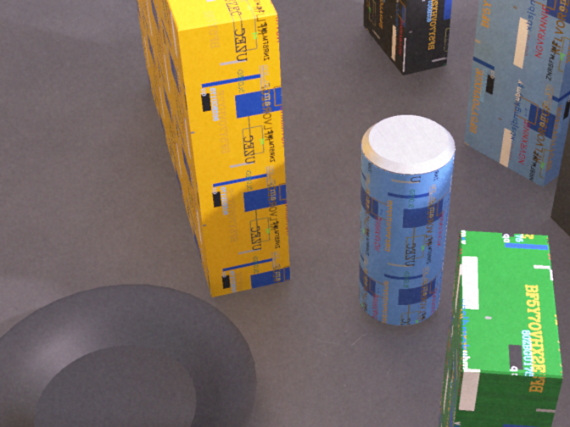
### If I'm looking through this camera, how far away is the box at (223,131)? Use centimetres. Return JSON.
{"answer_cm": 56.6}

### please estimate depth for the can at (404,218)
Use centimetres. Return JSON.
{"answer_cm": 56.0}

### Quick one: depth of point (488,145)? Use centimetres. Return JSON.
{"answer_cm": 74.4}

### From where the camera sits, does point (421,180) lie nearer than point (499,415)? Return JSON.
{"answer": false}

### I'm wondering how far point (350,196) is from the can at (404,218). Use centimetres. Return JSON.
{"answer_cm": 16.5}

